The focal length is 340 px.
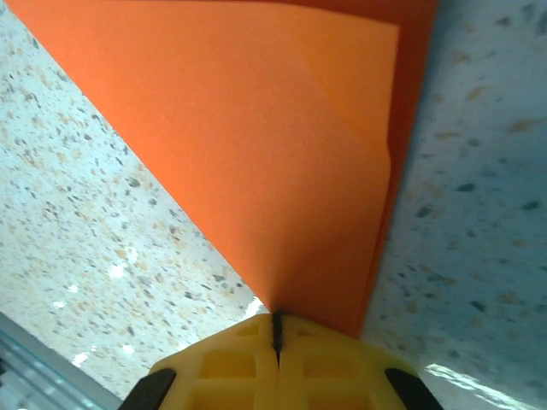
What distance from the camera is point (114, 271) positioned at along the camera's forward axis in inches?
4.95

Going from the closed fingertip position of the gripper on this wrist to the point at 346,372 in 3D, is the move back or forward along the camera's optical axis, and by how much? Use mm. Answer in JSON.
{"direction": "back", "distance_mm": 25}

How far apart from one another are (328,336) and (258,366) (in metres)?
0.019

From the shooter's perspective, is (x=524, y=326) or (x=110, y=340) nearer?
(x=524, y=326)

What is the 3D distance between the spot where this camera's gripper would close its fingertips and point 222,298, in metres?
0.021

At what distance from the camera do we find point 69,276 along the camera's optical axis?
14.5 centimetres

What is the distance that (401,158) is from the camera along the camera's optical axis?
0.060 m

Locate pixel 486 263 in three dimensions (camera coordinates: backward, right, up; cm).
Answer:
(-6.2, 3.9, -1.0)

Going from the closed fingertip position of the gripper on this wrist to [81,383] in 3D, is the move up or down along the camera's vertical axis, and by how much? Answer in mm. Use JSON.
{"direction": "down", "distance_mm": 69}

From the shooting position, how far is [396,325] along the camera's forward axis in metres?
0.076

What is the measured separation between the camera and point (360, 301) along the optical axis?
7.6 cm

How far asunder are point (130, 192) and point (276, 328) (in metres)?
0.060

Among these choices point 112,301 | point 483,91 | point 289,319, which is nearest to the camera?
point 483,91

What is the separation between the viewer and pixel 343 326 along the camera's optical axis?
0.268 feet

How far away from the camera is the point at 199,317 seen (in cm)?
11.2

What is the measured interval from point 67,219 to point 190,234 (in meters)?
0.062

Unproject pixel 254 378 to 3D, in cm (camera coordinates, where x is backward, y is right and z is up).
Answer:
(-6.0, -0.4, -3.1)

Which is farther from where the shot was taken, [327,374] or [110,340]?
[110,340]

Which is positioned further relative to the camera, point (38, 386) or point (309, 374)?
point (38, 386)

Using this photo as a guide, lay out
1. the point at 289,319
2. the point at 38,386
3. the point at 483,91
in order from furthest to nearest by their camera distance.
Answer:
1. the point at 38,386
2. the point at 289,319
3. the point at 483,91

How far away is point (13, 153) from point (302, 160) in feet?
0.395

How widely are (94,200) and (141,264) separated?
0.027m

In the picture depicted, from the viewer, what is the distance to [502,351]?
67 mm

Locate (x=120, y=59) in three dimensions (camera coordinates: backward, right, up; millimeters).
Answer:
(-81, -38, 36)

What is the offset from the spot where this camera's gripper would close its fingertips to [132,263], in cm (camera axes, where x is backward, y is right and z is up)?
(-2.4, -5.1, 1.5)

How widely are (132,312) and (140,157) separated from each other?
0.231 feet

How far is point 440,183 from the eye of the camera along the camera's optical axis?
0.196ft
